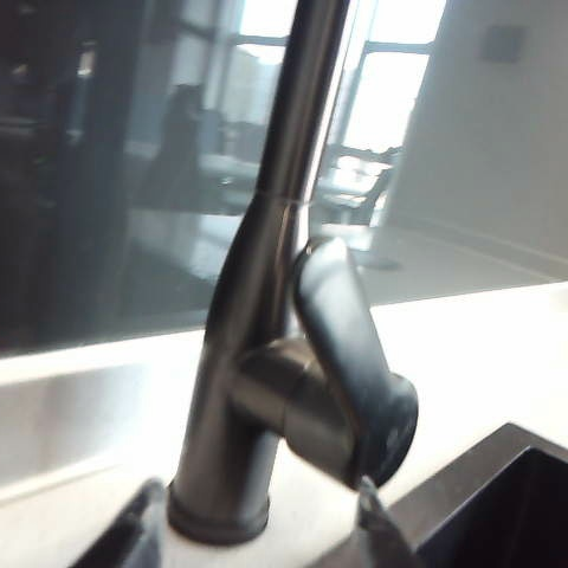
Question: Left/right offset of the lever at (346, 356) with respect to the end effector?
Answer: 0.7in right.

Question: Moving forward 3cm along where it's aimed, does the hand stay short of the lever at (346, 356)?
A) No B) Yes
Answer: B

